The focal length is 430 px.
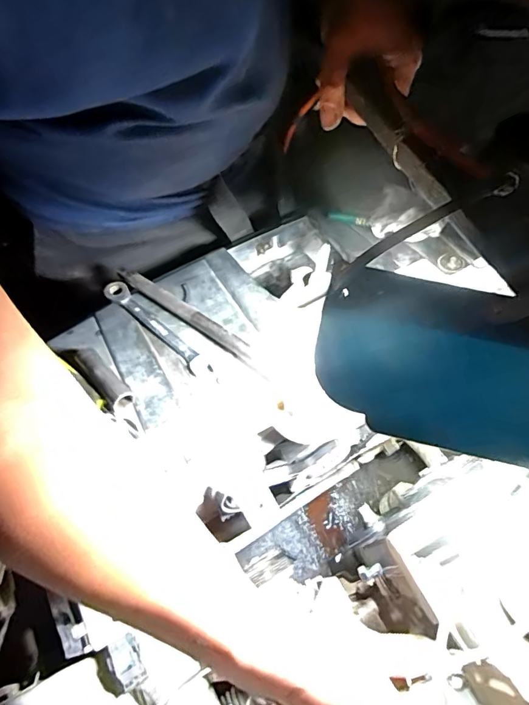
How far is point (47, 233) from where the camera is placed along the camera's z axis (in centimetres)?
49.7

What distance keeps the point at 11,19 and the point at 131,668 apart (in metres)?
0.613

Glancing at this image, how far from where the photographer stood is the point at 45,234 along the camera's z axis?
500 mm

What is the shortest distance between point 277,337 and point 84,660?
474 millimetres

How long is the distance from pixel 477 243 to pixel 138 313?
0.339m

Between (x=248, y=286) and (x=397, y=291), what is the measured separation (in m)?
0.270

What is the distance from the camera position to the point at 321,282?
53.3 centimetres

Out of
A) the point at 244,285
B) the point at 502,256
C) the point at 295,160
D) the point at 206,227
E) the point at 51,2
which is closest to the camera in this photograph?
the point at 51,2

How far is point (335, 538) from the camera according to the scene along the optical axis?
109.7cm

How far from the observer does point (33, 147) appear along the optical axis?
0.340 m

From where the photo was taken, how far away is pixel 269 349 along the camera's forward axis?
1.503ft

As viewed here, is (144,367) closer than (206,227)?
Yes

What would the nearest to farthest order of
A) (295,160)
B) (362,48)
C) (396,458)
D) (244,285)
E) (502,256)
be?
(502,256) < (362,48) < (244,285) < (295,160) < (396,458)

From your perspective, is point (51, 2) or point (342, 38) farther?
point (342, 38)

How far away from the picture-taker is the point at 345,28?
374mm

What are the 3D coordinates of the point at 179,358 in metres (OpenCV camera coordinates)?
(-0.086, 0.006, 0.439)

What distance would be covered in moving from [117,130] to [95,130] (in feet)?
0.052

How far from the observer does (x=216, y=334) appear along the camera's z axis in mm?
438

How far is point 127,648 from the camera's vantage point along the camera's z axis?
0.516 m

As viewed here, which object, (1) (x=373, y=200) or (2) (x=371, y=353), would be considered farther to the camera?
(1) (x=373, y=200)

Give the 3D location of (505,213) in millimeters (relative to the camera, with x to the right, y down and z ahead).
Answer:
(137, -79, 246)

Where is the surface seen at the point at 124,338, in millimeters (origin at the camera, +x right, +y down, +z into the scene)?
(-148, -14, 459)

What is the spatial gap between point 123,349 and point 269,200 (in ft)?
1.063
